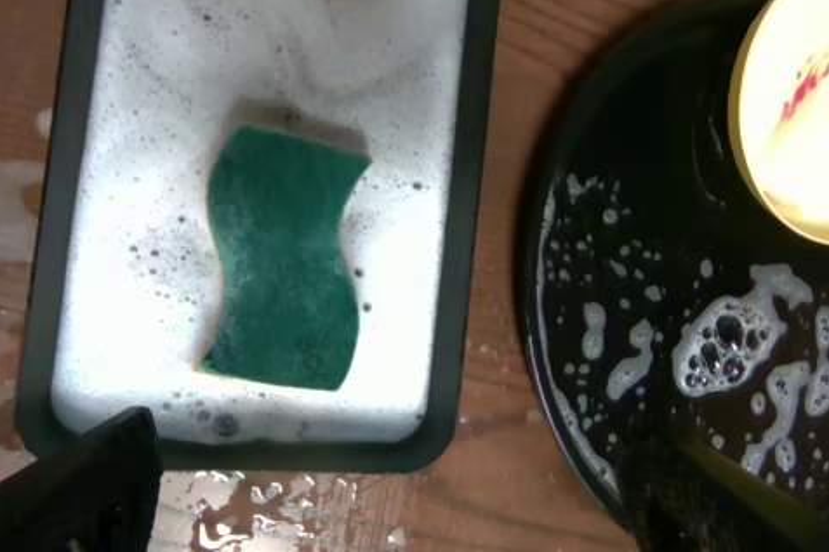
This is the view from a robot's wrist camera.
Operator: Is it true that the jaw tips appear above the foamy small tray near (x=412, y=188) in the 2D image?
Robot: no
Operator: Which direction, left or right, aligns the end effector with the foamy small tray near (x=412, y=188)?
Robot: right
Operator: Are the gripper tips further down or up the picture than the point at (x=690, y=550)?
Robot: up
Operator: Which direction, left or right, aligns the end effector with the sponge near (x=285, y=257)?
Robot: left
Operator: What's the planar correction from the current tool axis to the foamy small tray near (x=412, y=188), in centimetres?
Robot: 1.2 centimetres to the right, then 3.3 centimetres down
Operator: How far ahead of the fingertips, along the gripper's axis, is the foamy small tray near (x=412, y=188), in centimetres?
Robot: approximately 20.4 centimetres
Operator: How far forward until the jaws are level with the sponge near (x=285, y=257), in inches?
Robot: approximately 6.2 inches
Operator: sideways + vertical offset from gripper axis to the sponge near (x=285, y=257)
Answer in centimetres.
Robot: 4.7 centimetres to the left, then 4.9 centimetres down
